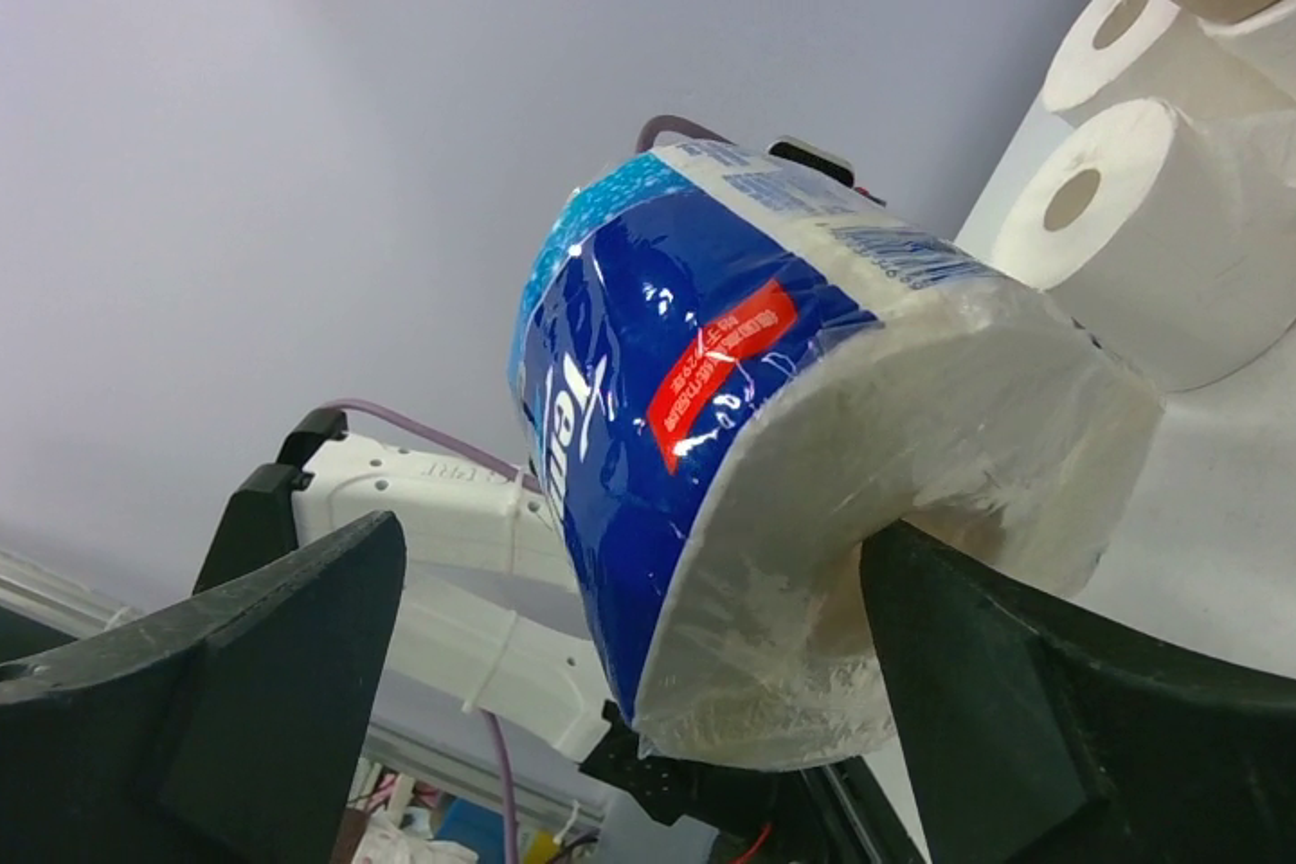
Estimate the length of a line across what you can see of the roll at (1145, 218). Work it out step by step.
Real size ≈ 14.1 cm
Edge pixels: (1055, 153), (1289, 323)
Apparent size = √((1289 − 1055)² + (323 − 153)²) = 289 px
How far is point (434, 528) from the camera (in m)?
0.43
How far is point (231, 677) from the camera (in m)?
0.08
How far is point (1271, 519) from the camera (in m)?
0.32
